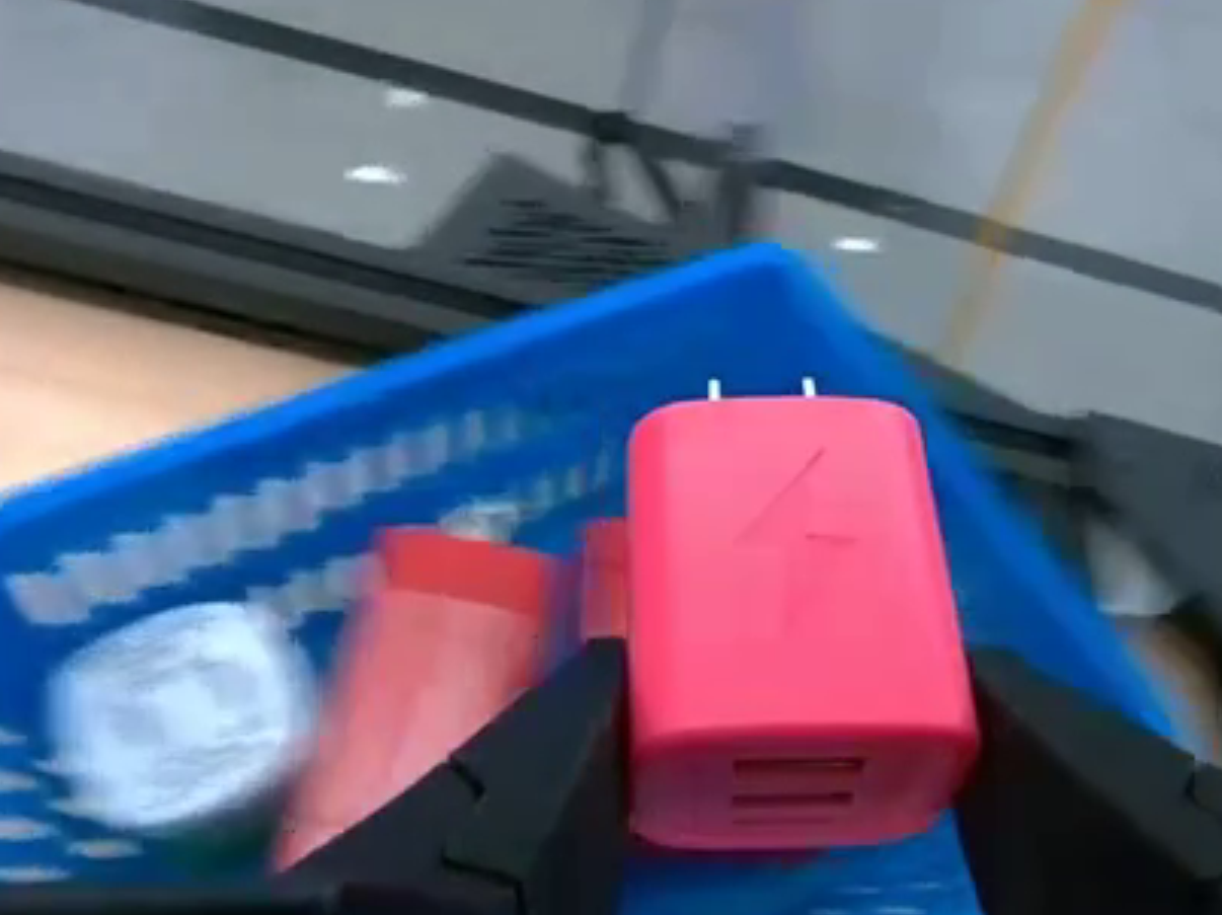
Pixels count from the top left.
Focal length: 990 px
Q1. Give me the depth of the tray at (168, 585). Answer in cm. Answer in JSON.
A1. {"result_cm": 14.0}

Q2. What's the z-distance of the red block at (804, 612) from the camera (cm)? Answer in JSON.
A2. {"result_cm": 8.8}

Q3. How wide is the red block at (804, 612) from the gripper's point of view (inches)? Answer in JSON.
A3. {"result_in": 1.2}

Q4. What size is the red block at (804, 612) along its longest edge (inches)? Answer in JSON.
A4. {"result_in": 1.8}

